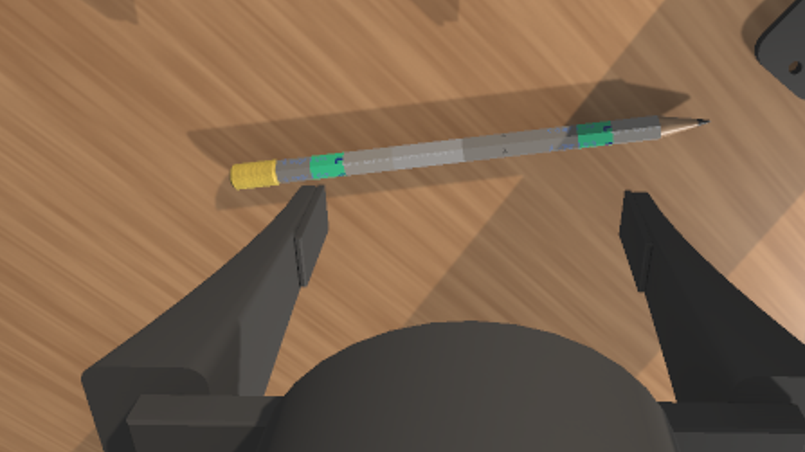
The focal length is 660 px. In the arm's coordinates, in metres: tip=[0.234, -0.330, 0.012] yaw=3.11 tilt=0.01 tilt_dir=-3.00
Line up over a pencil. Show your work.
Pencil: pixel (458, 150)
Where the gripper would land: (474, 160)
Error right in the image ≈ -0.004 m
Error up in the image ≈ 0.007 m
Image right, in the arm's axes = (cos(yaw), sin(yaw)) = (cos(3.11), sin(3.11)) = (-1.000, 0.032)
Image up, in the arm's axes = (-sin(yaw), cos(yaw)) = (-0.032, -1.000)
Move = error right × image right + error up × image up = -0.004 × (-1.000, 0.032) + 0.007 × (-0.032, -1.000) = (0.004, -0.007) m
Target = tip + move = (0.234, -0.330) + (0.004, -0.007) = (0.238, -0.337) m
Distance to move = √(0.004² + (-0.007)²) = 0.008 m
Lined up before the move (within 0.02 m)? 0.008 < 0.02, so yes
